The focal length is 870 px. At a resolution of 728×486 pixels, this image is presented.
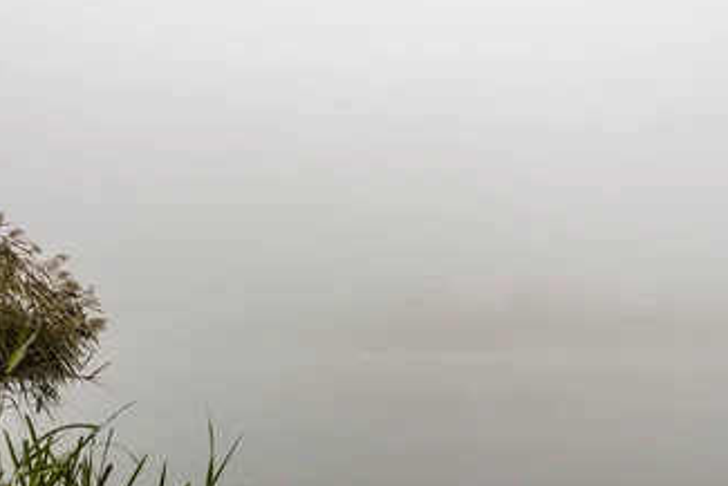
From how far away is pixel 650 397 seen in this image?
56722mm

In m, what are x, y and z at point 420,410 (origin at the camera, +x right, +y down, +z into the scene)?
(2.83, 8.61, 44.33)

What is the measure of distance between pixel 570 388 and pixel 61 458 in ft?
225

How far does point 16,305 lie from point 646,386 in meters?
72.5

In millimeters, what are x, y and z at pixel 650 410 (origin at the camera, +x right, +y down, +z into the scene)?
(14411, 8545, 44845)

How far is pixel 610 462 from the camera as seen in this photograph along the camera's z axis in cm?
2475

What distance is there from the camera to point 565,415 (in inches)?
1623

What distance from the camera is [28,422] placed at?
2.75 m

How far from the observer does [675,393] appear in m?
62.9

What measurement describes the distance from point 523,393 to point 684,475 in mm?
39374

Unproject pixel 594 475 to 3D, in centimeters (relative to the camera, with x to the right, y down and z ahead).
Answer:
(582, 593, 2228)

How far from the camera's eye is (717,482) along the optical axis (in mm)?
21920

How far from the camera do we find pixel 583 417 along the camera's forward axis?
39769mm

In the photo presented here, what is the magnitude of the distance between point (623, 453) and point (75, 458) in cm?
2617

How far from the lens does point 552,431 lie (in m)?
33.6

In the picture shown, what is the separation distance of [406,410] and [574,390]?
79.5ft

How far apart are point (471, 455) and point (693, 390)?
1842 inches

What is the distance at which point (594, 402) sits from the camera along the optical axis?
2039 inches
